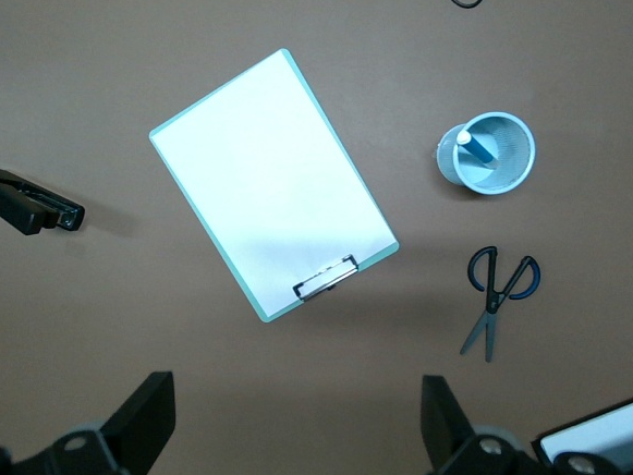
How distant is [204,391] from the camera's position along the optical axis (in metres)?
0.63

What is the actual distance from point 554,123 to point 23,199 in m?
0.68

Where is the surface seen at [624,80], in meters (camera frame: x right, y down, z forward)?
(0.394, -0.201, 0.519)

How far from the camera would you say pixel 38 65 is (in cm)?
57.9

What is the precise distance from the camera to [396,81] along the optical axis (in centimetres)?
54.4

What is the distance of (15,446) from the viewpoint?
26.27 inches

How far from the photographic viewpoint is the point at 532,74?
52.8 centimetres

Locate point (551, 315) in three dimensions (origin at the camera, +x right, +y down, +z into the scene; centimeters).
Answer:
(32.5, 10.8, 56.9)

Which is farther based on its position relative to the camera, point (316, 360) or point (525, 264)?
point (316, 360)

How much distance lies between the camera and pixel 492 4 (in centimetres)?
52.0

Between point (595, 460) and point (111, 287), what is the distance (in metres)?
0.64

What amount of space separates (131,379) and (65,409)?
0.386 ft

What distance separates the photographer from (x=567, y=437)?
57.4 centimetres

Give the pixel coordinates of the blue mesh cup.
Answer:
[497,157]

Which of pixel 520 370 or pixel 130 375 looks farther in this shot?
pixel 130 375

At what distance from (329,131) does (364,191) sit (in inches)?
3.63

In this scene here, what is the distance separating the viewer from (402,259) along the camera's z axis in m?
0.58
